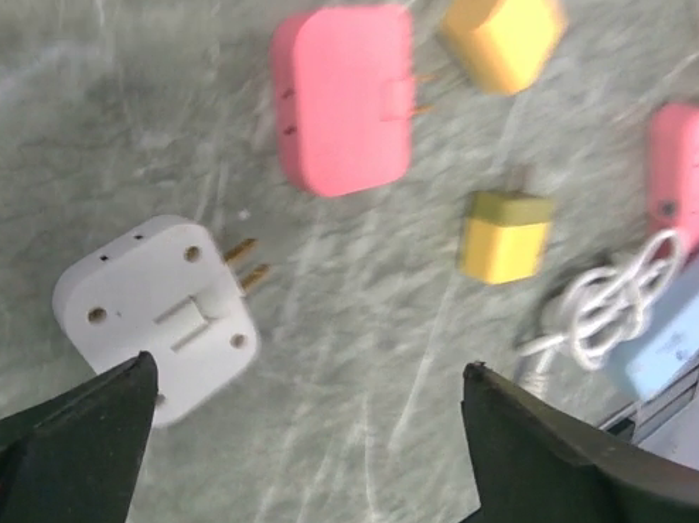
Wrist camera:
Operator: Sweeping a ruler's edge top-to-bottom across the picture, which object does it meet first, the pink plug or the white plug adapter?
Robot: the pink plug
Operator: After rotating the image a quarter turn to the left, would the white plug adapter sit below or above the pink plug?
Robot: below
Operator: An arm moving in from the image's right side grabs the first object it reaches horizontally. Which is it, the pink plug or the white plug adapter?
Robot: the pink plug
